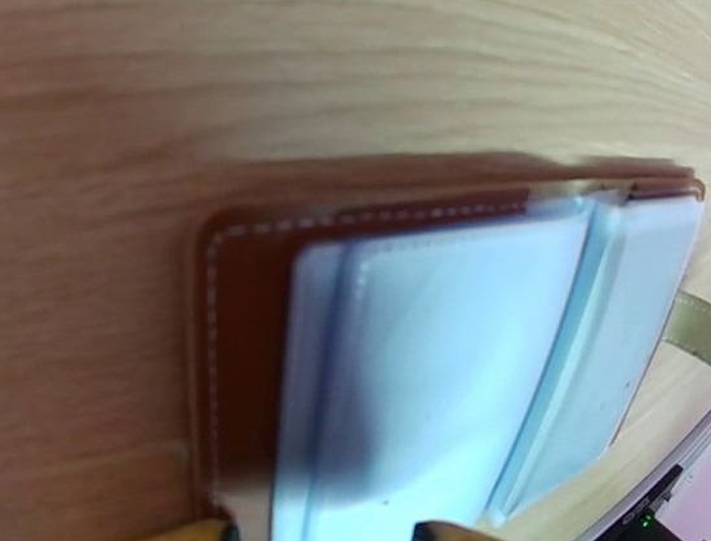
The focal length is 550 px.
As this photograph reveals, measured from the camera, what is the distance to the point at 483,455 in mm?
116

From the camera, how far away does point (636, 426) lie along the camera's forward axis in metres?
0.229

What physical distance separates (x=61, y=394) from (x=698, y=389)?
372mm

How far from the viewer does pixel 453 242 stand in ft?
0.255

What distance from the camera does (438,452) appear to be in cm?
10.3

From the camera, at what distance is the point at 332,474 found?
0.087m

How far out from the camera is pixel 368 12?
0.065 meters

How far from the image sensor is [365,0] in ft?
0.209

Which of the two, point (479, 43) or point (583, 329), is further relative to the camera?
point (583, 329)

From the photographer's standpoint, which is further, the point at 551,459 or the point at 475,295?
the point at 551,459

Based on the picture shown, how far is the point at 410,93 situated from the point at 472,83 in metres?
0.012

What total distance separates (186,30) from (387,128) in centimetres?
3.2

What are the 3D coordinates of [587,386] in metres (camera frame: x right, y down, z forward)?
(0.059, 0.029, 0.127)

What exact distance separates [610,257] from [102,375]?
97 mm

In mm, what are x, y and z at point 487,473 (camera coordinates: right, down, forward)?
(32, 48, 122)

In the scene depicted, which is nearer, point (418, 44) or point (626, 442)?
point (418, 44)

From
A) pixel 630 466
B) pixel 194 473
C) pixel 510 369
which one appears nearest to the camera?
pixel 194 473

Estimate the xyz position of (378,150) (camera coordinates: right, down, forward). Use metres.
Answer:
(0.003, -0.017, 0.075)

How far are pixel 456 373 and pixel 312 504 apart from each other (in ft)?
0.111

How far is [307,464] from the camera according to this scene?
84 millimetres

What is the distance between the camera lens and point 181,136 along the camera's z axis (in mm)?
59

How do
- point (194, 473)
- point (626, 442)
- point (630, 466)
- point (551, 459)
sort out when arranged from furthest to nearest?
point (630, 466) > point (626, 442) > point (551, 459) > point (194, 473)
